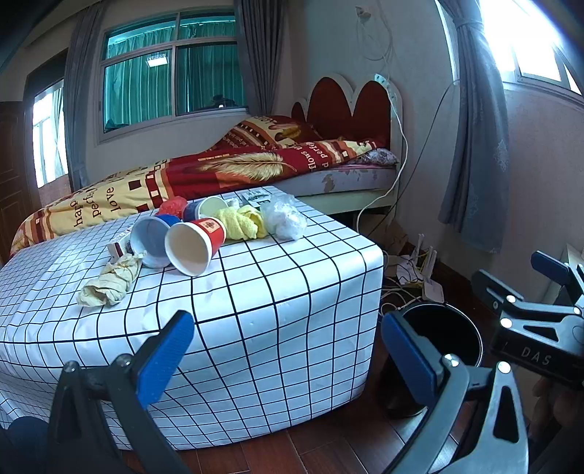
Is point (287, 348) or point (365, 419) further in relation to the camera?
point (365, 419)

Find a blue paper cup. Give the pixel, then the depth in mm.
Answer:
(151,240), 301 mm

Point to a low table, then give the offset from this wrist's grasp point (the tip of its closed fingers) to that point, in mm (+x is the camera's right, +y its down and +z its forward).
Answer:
[255,309], offset (-34, 34, 113)

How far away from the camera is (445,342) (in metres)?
0.448

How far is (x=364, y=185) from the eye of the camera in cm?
96.4

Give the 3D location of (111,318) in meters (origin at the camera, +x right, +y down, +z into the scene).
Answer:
(-0.211, 0.085, 0.201)

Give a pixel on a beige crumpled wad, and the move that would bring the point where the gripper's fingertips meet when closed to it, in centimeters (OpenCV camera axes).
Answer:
(110, 282), offset (-22.3, 0.9, 8.7)

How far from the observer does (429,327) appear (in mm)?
479

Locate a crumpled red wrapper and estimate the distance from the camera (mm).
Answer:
(173, 206), 409 mm

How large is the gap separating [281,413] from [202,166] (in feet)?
2.582

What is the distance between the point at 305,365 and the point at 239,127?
6.202 feet

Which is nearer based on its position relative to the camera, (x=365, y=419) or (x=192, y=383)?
(x=192, y=383)

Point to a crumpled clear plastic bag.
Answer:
[284,218]

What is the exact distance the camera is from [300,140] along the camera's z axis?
1.463 metres

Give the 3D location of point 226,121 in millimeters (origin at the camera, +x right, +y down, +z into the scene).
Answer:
(-584, -1246, 1886)

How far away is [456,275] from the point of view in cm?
82.0

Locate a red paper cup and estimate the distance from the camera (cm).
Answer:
(195, 245), 26.9 cm

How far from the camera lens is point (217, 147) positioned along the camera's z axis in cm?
177.3

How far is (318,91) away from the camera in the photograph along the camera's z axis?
1449 millimetres

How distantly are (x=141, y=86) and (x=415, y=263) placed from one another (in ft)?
8.980

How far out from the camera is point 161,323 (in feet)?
0.696

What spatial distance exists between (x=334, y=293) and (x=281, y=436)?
1.388 feet

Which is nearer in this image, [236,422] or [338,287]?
[338,287]
